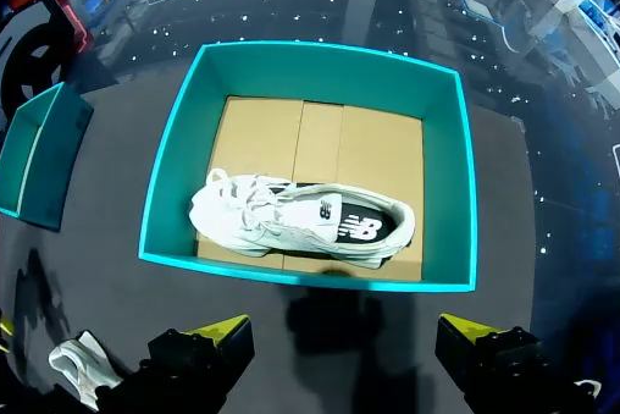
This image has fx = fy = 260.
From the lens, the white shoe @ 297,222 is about 27.9 centimetres away.
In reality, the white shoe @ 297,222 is 7.6 centimetres wide.
